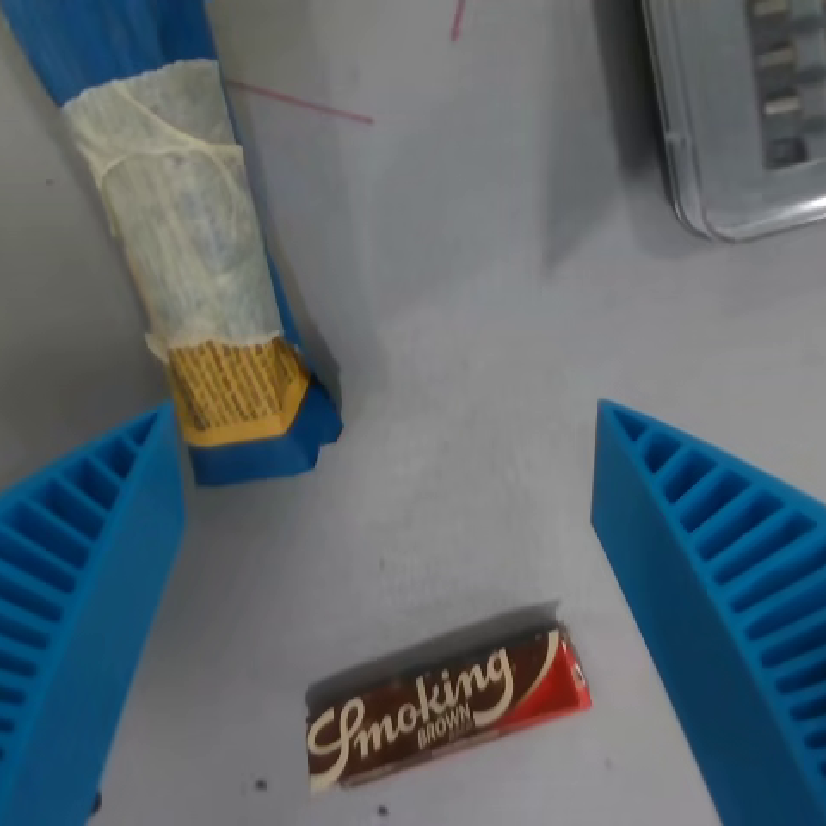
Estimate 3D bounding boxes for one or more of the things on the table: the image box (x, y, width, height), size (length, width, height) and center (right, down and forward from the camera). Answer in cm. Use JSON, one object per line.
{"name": "brown rolling paper pack", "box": [306, 626, 286, 167], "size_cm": [7.5, 1.6, 2.2], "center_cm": [0.7, 7.7, 27.7]}

